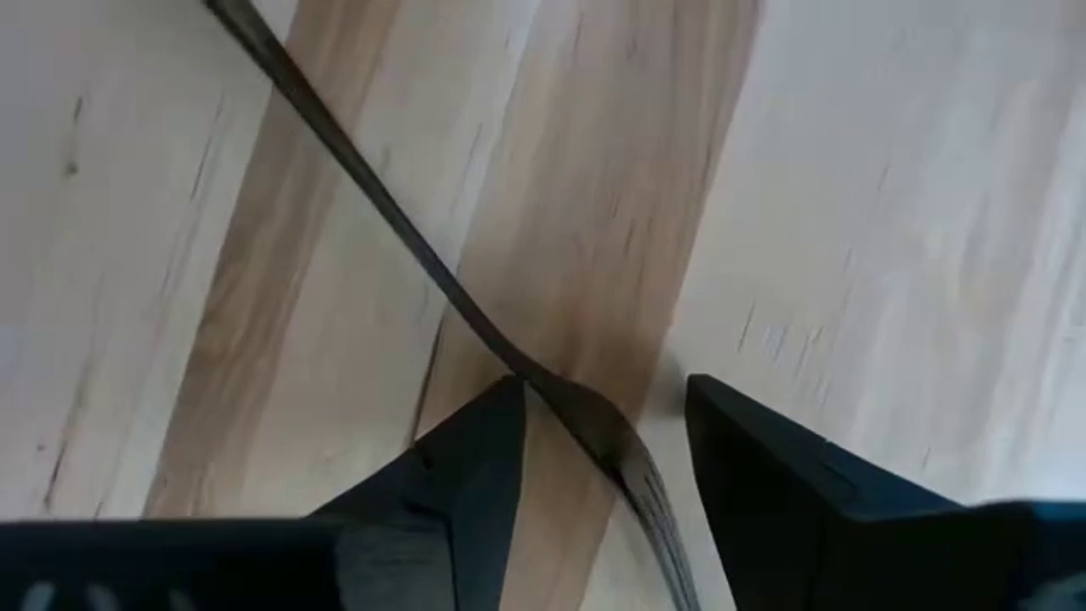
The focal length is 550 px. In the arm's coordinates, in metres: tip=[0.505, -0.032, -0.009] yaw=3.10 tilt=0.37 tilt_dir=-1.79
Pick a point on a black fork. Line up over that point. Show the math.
Black fork: at (389, 221)
Going straight down, the gripper lands at: (606, 399)
Error right in the image ≈ -0.041 m
Error up in the image ≈ 0.034 m
Image right, in the arm's axes = (cos(yaw), sin(yaw)) = (cos(3.10), sin(3.10)) = (-0.999, 0.042)
Image up, in the arm's axes = (-sin(yaw), cos(yaw)) = (-0.042, -0.999)
Move = error right × image right + error up × image up = -0.041 × (-0.999, 0.042) + 0.034 × (-0.042, -0.999) = (0.040, -0.036) m
Target = tip + move = (0.505, -0.032) + (0.040, -0.036) = (0.545, -0.068) m
Length of the move = √(0.040² + (-0.036)²) = 0.054 m
Lined up already (within 0.02 m)? 0.054 ≥ 0.02, so no
